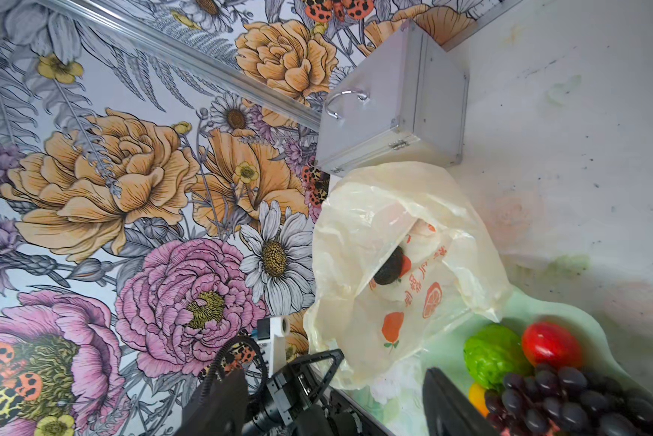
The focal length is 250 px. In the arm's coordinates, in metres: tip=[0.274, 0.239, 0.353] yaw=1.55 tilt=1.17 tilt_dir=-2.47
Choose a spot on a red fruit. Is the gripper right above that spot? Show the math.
Red fruit: at (550, 346)
Spot straight below the gripper: (572, 347)
Error right in the image: about -0.013 m
Error up in the image: about 0.001 m
Image right, in the arm's axes = (cos(yaw), sin(yaw)) = (cos(1.55), sin(1.55)) = (0.021, 1.000)
Image up, in the arm's axes = (-sin(yaw), cos(yaw)) = (-1.000, 0.021)
Move = error right * image right + error up * image up = -0.013 * (0.021, 1.000) + 0.001 * (-1.000, 0.021) = (-0.001, -0.013) m
New position = tip + move = (0.274, 0.239) + (-0.001, -0.013) = (0.273, 0.226) m
Length of the move = sqrt((-0.001)^2 + (-0.013)^2) = 0.013 m
Lined up (within 0.02 m)? 0.013 < 0.02, so yes
